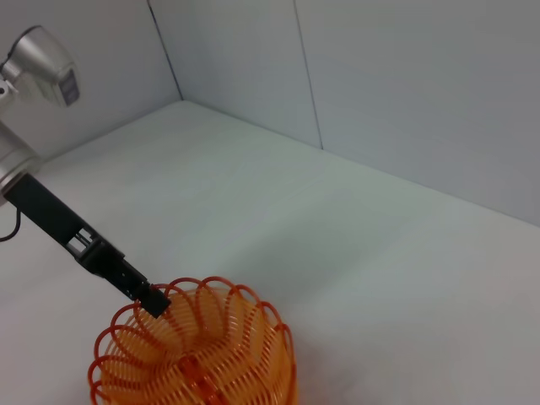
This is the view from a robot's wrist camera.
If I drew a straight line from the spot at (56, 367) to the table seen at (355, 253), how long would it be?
28.3 centimetres
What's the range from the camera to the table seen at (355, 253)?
47.7 centimetres
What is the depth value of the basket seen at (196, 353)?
40.2 centimetres
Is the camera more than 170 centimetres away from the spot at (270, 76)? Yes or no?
no
